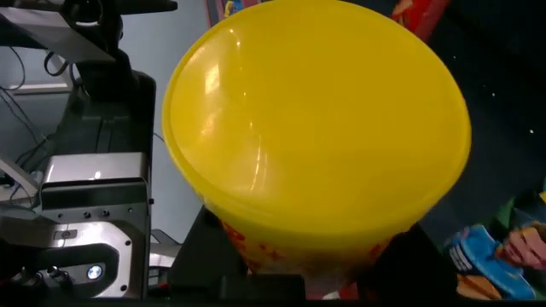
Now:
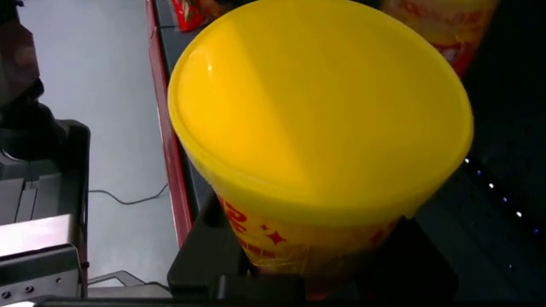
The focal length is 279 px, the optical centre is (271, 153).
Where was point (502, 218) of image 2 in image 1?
[516, 83]
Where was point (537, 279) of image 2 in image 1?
[536, 118]
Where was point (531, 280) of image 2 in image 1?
[532, 121]
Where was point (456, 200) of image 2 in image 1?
[482, 79]
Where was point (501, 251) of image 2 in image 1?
[512, 107]
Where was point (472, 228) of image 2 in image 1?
[491, 97]
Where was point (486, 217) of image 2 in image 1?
[504, 85]
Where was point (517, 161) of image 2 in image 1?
[533, 36]
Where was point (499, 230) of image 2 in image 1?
[512, 92]
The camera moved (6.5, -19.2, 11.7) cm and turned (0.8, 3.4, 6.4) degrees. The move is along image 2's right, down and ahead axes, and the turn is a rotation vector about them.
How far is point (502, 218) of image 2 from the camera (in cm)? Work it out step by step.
In image 1: (516, 83)
Lens distortion: small
Without the rotation = (516, 83) rotated by (-0.8, -3.4, -6.4) degrees = (479, 66)
Disparity in y = 66 - 218 = -152 px
Pixels from centre = 66 - 153 = -87 px
Depth = (focal length · move down - pixels from centre · move ahead) / disparity = (279 · (-19.2) - (-87) · 11.7) / (-152) = (-5356.8 - (-1017.9)) / (-152) = -4338.9 / (-152) = 28.5 cm
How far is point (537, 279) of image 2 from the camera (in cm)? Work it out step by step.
In image 1: (536, 118)
Lens distortion: small
Without the rotation = (536, 118) rotated by (-0.8, -3.4, -6.4) degrees = (501, 97)
Disparity in y = 97 - 279 = -182 px
Pixels from centre = 97 - 153 = -56 px
Depth = (focal length · move down - pixels from centre · move ahead) / disparity = (279 · (-19.2) - (-56) · 11.7) / (-182) = (-5356.8 - (-655.2)) / (-182) = -4701.6 / (-182) = 25.8 cm
